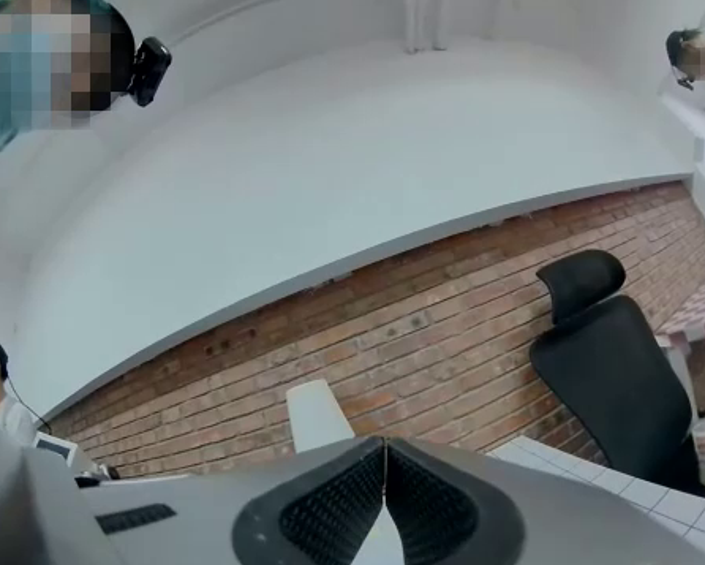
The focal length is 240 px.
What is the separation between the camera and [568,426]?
1.620 feet

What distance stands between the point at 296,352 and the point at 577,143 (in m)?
1.515

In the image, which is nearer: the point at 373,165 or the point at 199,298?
the point at 199,298

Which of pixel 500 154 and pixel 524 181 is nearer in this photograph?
pixel 524 181

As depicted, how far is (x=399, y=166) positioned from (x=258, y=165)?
56.2cm

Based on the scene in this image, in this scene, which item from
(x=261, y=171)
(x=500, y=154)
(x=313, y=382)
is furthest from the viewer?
(x=261, y=171)

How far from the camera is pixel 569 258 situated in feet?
1.878

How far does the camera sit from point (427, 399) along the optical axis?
0.628 m

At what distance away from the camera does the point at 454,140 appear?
83.9 cm

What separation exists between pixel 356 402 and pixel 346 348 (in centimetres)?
17.0

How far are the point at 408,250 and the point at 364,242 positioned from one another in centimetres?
20.5

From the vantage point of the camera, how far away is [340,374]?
0.706 m

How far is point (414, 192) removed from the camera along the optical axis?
2.481 feet

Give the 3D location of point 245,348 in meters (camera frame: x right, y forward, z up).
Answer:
(-0.381, 0.798, -0.223)

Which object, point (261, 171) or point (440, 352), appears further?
point (261, 171)

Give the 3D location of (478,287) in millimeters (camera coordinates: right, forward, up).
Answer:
(419, 739, -6)

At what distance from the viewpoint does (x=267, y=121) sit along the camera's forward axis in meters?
1.078

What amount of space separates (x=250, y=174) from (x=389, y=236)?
0.640 meters

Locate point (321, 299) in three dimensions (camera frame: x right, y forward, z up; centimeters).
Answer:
(-10.5, 81.7, -5.8)

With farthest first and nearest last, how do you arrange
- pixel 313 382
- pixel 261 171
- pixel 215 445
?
pixel 261 171
pixel 215 445
pixel 313 382

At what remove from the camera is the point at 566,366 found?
0.474m

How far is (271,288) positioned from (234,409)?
0.437 m

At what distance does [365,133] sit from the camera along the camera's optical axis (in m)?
0.918
